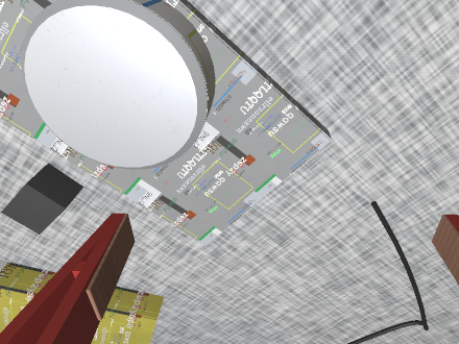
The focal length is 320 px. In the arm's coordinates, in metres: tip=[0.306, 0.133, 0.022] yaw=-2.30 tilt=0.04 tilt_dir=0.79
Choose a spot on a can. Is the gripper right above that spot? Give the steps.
Can: at (119, 77)
Going straight down, the gripper lands at: (278, 101)
Offset right in the image ≈ -0.072 m
Offset up in the image ≈ 0.022 m
Image right, in the arm's axes = (cos(yaw), sin(yaw)) = (cos(-2.30), sin(-2.30)) = (-0.666, -0.746)
Image up, in the arm's axes = (-sin(yaw), cos(yaw)) = (0.746, -0.666)
Move = offset right × image right + offset up × image up = -0.072 × (-0.666, -0.746) + 0.022 × (0.746, -0.666) = (0.064, 0.039) m
New position = tip + move = (0.306, 0.133) + (0.064, 0.039) = (0.370, 0.172) m
Distance to move = √(0.064² + 0.039²) = 0.075 m
Lined up (within 0.02 m)? 0.075 ≥ 0.02, so no
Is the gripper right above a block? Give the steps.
Block: at (43, 199)
Going straight down, the gripper lands at: (278, 101)
Offset right in the image ≈ -0.150 m
Offset up in the image ≈ -0.067 m
Image right, in the arm's axes = (cos(yaw), sin(yaw)) = (cos(-2.30), sin(-2.30)) = (-0.666, -0.746)
Image up, in the arm's axes = (-sin(yaw), cos(yaw)) = (0.746, -0.666)
Move = offset right × image right + offset up × image up = -0.150 × (-0.666, -0.746) + (-0.067) × (0.746, -0.666) = (0.050, 0.157) m
New position = tip + move = (0.306, 0.133) + (0.050, 0.157) = (0.356, 0.290) m
Distance to move = √(0.050² + 0.157²) = 0.165 m
Lined up (within 0.02 m)? 0.165 ≥ 0.02, so no
